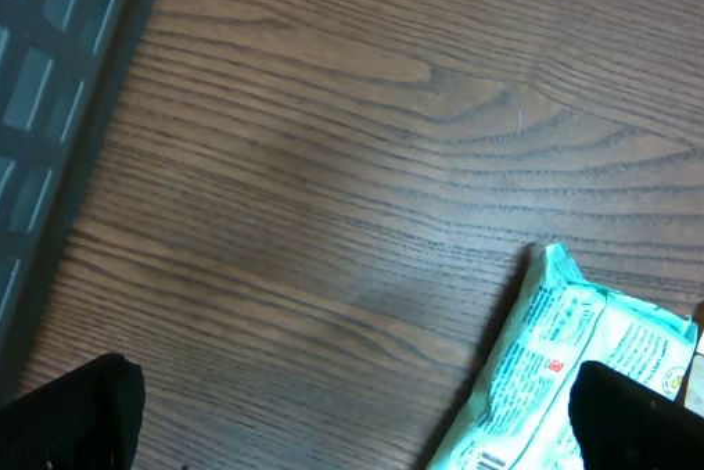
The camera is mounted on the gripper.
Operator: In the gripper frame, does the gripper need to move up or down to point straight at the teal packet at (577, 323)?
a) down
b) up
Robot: a
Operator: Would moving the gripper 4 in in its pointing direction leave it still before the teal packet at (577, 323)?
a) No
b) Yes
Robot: a
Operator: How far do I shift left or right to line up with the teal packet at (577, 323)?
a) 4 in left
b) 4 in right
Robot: b
